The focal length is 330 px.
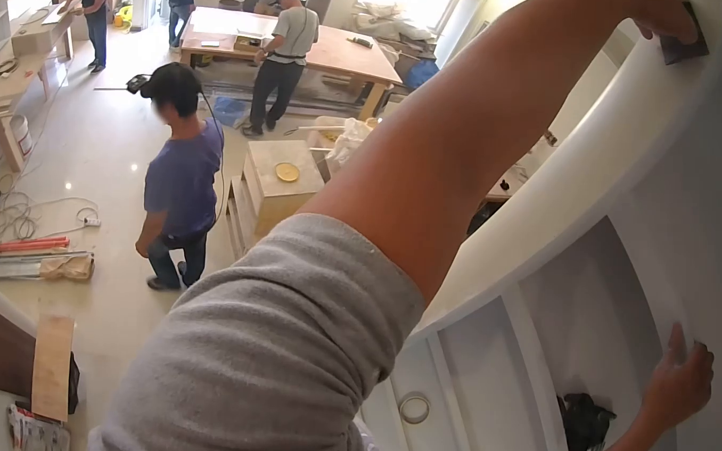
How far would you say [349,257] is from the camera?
155 mm

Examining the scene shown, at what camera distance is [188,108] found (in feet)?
3.279

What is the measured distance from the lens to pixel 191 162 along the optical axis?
1113mm

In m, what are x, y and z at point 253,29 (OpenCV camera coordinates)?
(-1.119, -2.156, 2.979)

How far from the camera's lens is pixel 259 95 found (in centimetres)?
287.1

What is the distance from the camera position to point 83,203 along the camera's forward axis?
1801 millimetres

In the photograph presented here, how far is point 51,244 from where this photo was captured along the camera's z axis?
1.575 meters

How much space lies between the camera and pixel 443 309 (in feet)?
1.857

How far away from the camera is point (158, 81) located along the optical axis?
90.2 centimetres

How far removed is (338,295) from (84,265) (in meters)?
2.398

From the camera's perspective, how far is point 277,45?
7.810 feet

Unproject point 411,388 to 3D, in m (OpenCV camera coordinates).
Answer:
(0.161, 0.478, 0.873)

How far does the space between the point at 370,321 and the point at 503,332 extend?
2.298ft

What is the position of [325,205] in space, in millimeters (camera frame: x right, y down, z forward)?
(-19, -11, 180)
